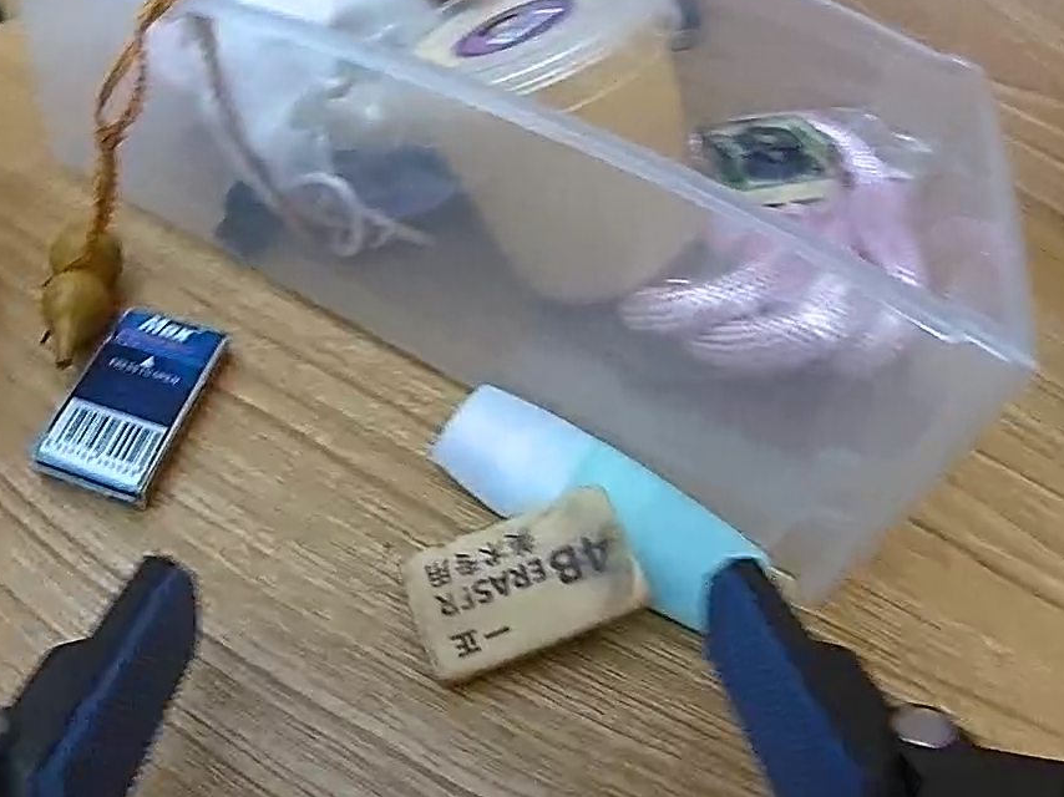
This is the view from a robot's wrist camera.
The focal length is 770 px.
The Euclidean distance from the blue Max box seen at <133, 392> to the teal tube seen at <588, 470> measures 97 millimetres.
Side to side, the width of the tan eraser seen at <526, 598> is about 24 millimetres.
The estimated distance from the gold gourd charm seen at <80, 280> to the tan eraser seen at <526, 598> is 123 millimetres.
Between the tan eraser seen at <526, 598> and the teal tube seen at <588, 470>, the lens is nearest to the tan eraser.
